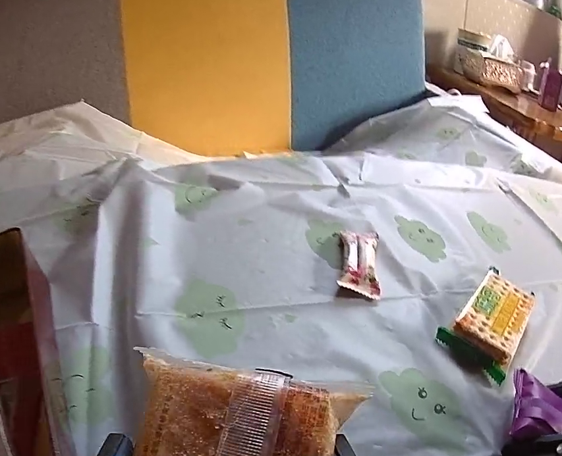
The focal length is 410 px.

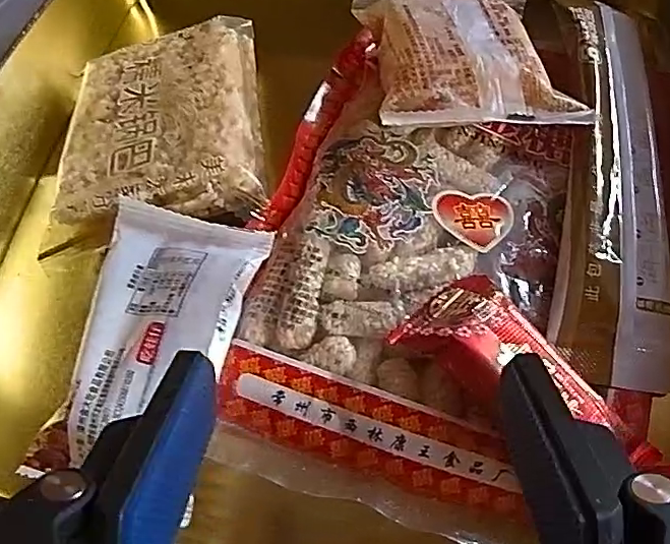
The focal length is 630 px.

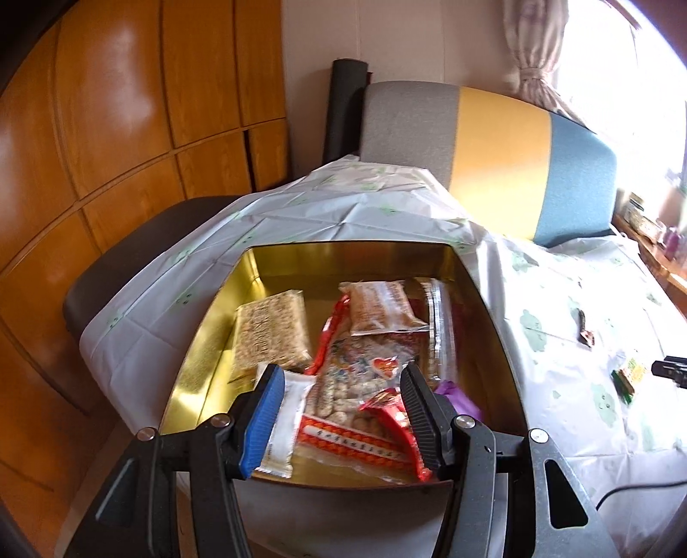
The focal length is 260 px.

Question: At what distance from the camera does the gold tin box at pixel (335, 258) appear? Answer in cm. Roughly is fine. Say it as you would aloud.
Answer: thirty-four centimetres

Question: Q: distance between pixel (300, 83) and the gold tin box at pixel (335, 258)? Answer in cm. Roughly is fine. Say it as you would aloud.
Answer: one hundred twenty-nine centimetres

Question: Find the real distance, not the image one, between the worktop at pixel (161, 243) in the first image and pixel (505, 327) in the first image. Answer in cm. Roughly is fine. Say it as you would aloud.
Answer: twenty-seven centimetres

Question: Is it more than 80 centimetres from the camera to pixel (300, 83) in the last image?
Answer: yes

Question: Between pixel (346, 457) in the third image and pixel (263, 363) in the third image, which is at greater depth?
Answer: pixel (263, 363) in the third image

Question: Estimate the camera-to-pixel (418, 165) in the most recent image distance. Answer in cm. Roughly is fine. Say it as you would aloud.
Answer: eighty-eight centimetres

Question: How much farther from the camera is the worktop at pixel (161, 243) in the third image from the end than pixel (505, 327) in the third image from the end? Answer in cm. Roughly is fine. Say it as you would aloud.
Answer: six centimetres

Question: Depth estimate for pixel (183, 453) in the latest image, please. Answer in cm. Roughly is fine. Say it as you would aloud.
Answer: six centimetres

